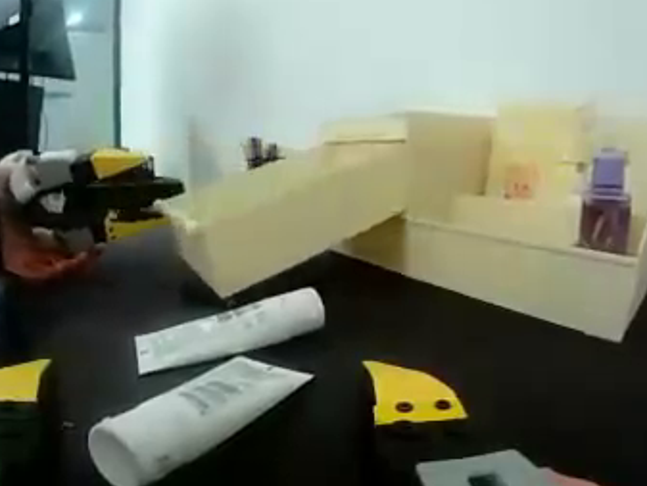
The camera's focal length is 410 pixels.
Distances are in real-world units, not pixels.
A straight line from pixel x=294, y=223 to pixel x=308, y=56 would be 58.9 cm long.
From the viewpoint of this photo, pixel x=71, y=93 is 206.3 cm away.
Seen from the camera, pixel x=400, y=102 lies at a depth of 60.5 cm.
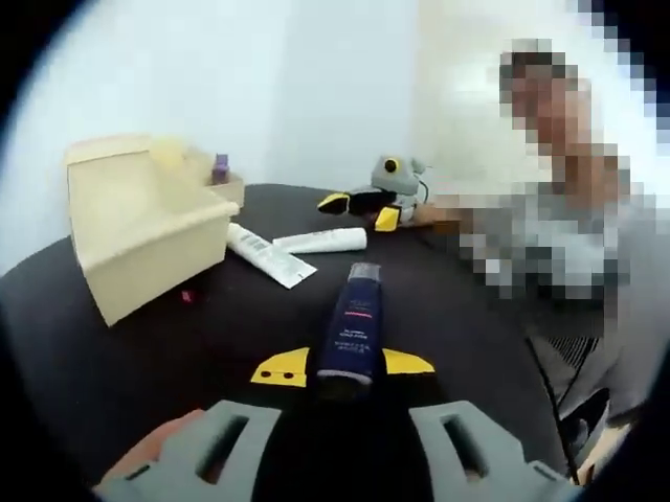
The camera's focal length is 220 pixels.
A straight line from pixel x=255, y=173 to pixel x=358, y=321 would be 78.2 cm long.
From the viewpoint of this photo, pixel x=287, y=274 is 19.6 cm away.
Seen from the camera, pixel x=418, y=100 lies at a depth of 56.5 cm.
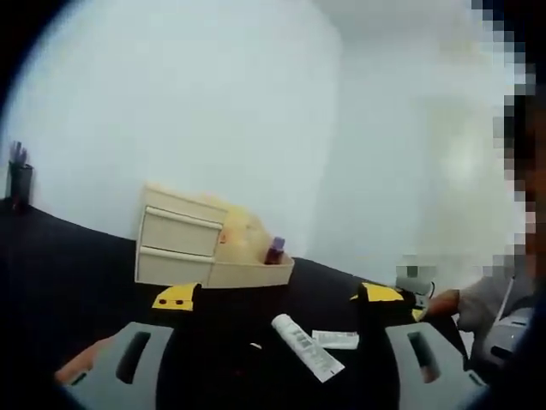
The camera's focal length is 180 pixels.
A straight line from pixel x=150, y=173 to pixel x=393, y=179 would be 83.3 cm long.
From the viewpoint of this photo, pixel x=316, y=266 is 72.4 cm away.
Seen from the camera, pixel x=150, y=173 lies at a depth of 36.2 cm.
